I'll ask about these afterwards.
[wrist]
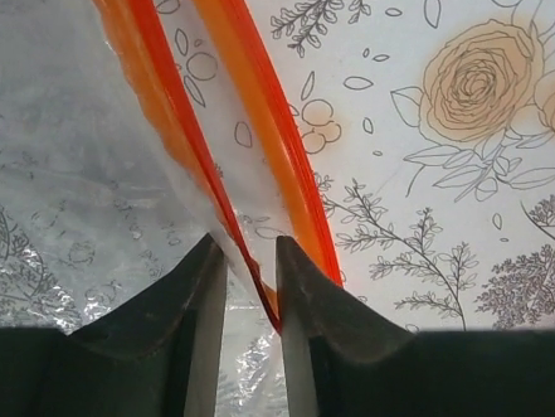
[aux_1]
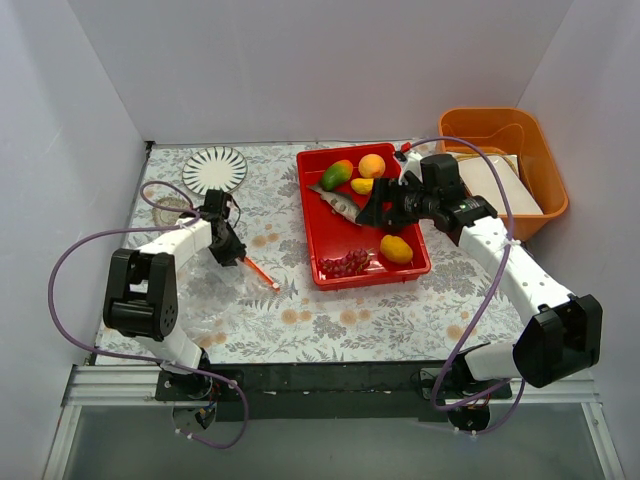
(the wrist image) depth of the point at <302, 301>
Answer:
3.7 inches.
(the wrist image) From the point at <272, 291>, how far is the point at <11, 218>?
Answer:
3.6 inches.
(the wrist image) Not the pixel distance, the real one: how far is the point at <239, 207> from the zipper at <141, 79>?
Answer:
2.1 inches.
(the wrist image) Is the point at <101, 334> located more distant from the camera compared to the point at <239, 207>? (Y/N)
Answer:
N.
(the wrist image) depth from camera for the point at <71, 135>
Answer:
5.2 inches.
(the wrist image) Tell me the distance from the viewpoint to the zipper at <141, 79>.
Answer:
5.0 inches.
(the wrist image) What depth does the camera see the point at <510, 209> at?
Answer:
7.3 inches.
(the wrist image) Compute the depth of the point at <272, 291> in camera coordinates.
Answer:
7.3 inches.
